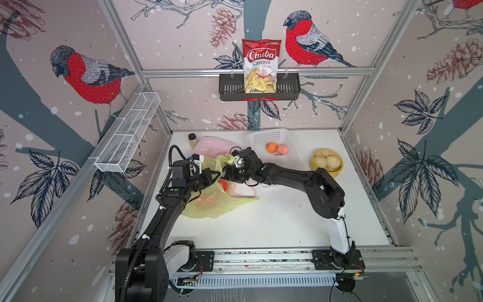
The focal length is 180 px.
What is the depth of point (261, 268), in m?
0.733
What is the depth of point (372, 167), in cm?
100.3
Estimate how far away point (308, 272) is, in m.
0.724
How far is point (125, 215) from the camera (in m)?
0.837
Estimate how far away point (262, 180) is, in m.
0.710
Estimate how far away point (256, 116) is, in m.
1.215
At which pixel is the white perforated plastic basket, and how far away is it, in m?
(257, 139), 1.103 m
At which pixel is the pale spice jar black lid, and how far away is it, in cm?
(192, 137), 106.8 cm
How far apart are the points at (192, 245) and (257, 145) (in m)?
0.631
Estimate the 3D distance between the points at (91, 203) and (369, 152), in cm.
131.0
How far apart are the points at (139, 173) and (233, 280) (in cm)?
68.0
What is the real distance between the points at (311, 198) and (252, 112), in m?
0.771
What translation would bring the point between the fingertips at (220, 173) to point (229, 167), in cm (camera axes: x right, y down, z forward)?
4.2, -2.8, -0.8
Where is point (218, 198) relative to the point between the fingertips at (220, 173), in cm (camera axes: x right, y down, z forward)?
-0.3, 10.6, -2.2
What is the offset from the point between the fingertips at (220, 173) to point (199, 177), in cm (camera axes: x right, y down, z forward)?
-6.7, 0.0, -10.2
